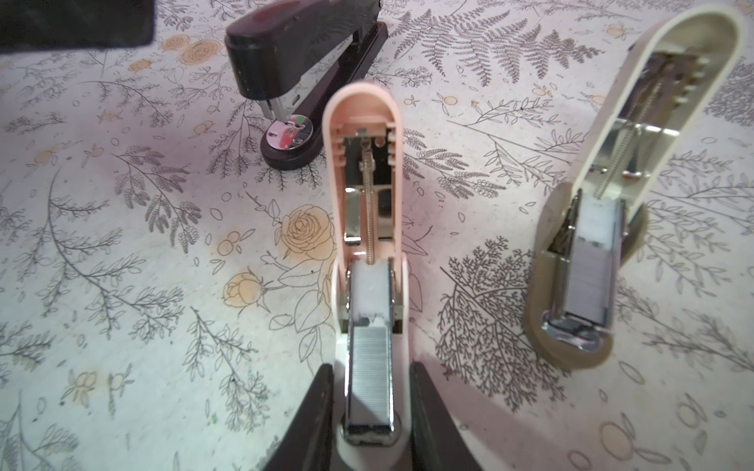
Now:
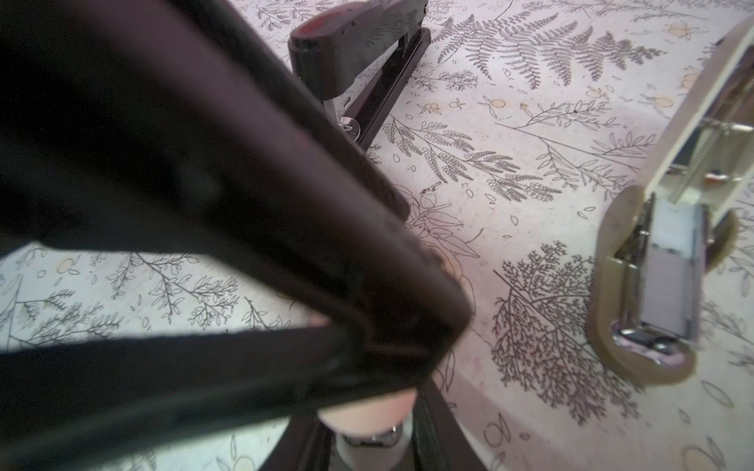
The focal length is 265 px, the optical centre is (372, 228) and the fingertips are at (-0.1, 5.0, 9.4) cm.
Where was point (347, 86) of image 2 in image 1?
[293, 84]
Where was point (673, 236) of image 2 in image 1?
[596, 230]
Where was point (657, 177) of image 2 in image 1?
[582, 175]
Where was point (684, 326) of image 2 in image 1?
[602, 314]
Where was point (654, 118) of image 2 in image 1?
[591, 115]
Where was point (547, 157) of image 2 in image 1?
[494, 154]
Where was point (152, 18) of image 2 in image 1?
out of view
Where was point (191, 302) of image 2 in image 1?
[132, 315]
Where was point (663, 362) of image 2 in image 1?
[585, 347]
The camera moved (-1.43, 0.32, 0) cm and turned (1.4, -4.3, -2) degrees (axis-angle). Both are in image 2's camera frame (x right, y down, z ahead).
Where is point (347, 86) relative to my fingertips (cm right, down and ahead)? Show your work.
In image 1: (293, 84)
Lens distortion: small
With the camera's turn undone = (293, 84) rotated by (-1.4, 4.3, 2) degrees = (320, 93)
Shift in x = 320 - 347 = -27 px
Pixels from centre = 320 - 372 = -52 px
Depth = (focal length × move right - pixels from centre × move ahead) / shift = (265 × (-1.43) - (-52) × 0) / (-27) = (-378.95 - 0) / (-27) = -378.95 / (-27) = 14.0 cm
Right of the camera ≈ -1.3 cm
Down from the camera ≈ -7.0 cm
From the fingertips = (right, down, depth) - fingertips = (-1.3, -7.0, 14.0) - (-0.1, 5.0, 9.4) = (-1.2, -12.0, 4.6) cm
Would closing now pinch that exact spot? no
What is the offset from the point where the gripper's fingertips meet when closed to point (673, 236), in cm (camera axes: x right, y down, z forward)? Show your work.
In image 1: (596, 230)
Lens distortion: small
With the camera's turn undone = (596, 230) rotated by (-1.4, 4.3, 2) degrees = (632, 246)
Shift in x = 632 - 673 = -41 px
Pixels from centre = 632 - 372 = 260 px
Depth = (focal length × move right - pixels from centre × move ahead) / shift = (265 × (-1.43) - 260 × 0) / (-41) = (-378.95 - 0) / (-41) = -378.95 / (-41) = 9.2 cm
Right of the camera = (x - centre x) × depth / focal length = (673 - 372) × 9.2 / 265 = 10.4 cm
Down from the camera = (y - centre y) × depth / focal length = (236 - 228) × 9.2 / 265 = 0.3 cm
From the fingertips = (right, down, depth) - fingertips = (10.4, 0.3, 9.2) - (-0.1, 5.0, 9.4) = (10.5, -4.7, -0.2) cm
Would closing now pinch that exact spot? no
